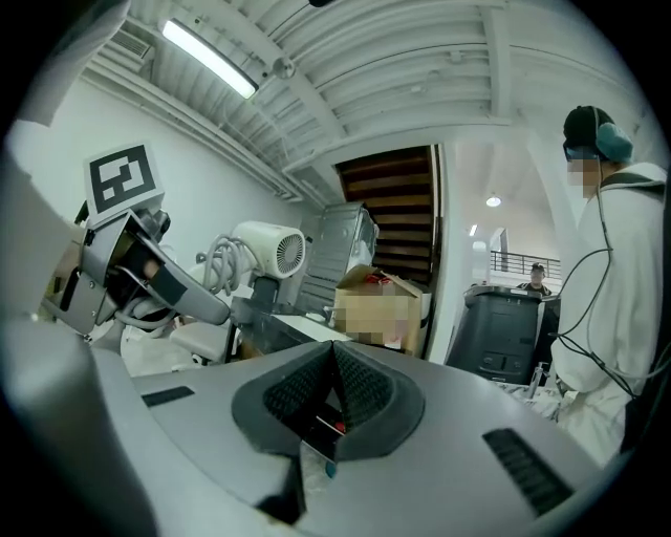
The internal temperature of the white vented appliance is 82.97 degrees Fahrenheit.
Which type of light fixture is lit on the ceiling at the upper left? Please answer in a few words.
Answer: A long tube light
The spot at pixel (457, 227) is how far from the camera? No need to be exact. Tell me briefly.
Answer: I'd say 0.9 m.
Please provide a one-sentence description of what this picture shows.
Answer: A wide-angle view from a gripper-mounted camera shows a room with a corrugated ceiling, a robotic device bearing a black-and-white marker, a white vented appliance, an open box, and people on the right.
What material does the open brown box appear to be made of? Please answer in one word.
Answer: Cardboard
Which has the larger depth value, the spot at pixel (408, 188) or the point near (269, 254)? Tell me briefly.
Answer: The spot at pixel (408, 188) is further.
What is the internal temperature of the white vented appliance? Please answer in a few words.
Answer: 82.97 degrees Fahrenheit
